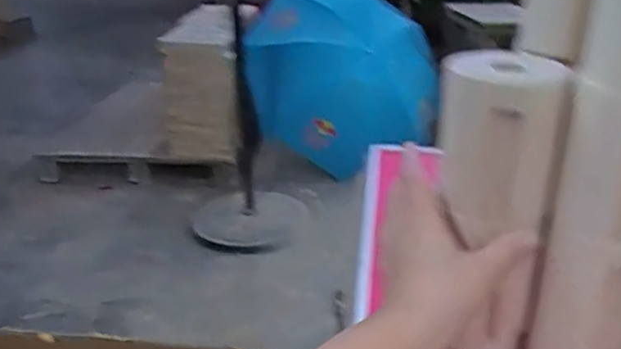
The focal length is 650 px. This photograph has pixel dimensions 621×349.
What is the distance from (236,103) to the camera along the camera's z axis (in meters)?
2.500

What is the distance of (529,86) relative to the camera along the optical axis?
41.4cm

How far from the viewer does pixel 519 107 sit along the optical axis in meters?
0.416

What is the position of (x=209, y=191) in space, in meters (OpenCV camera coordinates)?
(-0.421, 0.071, 2.770)

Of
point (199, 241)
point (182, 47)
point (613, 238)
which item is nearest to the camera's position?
point (613, 238)

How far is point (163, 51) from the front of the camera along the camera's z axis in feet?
8.370

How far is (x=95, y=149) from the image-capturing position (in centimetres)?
268.7

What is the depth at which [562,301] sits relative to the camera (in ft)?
1.491

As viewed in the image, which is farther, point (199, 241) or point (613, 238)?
point (199, 241)

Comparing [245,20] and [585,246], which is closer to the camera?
[585,246]

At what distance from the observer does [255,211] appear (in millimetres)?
2414

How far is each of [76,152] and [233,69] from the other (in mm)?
705

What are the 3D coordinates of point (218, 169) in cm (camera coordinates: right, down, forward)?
(-38.1, -1.8, 275.7)

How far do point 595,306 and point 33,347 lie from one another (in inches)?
21.46

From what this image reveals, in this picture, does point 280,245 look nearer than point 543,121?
No

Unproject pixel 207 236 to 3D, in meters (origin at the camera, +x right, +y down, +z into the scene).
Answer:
(-0.336, 0.202, 2.152)

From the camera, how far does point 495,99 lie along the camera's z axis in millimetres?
419

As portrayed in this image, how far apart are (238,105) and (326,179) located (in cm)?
53.9

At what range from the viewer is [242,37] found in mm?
2777

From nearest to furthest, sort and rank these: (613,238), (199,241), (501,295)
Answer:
(613,238) < (501,295) < (199,241)

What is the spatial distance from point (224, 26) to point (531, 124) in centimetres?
244.4

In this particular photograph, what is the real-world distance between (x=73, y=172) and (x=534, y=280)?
2428mm

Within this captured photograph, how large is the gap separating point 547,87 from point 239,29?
2.452 m
